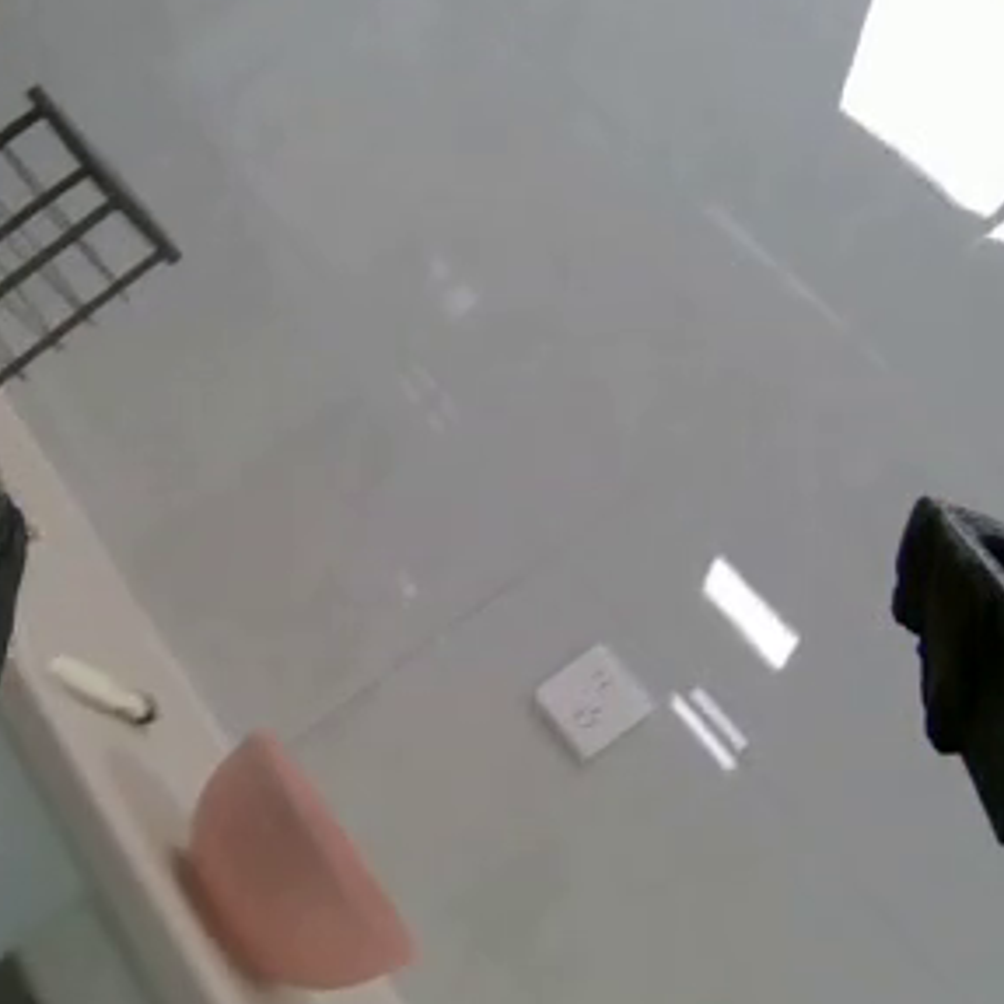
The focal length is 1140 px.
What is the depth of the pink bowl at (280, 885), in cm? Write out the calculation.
Real size ≈ 12.4 cm
Edges: (210, 785), (351, 985)
Apparent size = √((351 − 210)² + (985 − 785)²) = 245 px
Depth = focal length × real size ÷ apparent size = 1140 × 12.4 ÷ 245 = 57.7 cm
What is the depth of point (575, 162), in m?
1.403
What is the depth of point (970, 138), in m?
1.316
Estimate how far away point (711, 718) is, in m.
1.101
